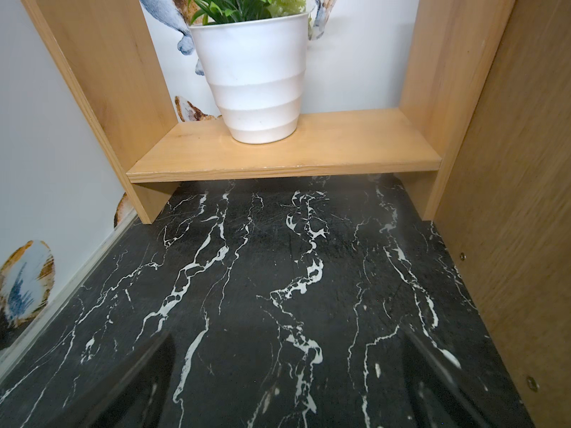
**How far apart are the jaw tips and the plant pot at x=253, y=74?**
My estimate: 9.0in.

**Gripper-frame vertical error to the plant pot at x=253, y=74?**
Shift 3.6in up.

